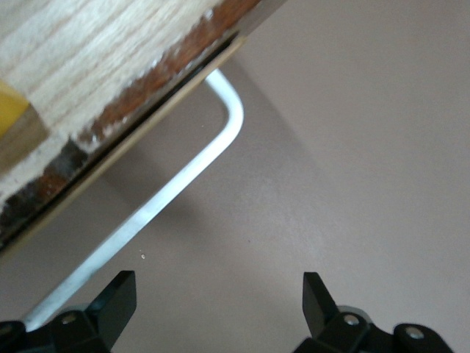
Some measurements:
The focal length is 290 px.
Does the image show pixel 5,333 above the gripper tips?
No.
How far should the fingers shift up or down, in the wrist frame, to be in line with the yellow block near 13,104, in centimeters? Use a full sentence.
In the wrist camera image, the vertical offset of the yellow block near 13,104 from the gripper's pointing line is 10 centimetres up.
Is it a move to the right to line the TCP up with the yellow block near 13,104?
No
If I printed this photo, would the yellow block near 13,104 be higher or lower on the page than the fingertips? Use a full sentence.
The yellow block near 13,104 is higher in the photo.
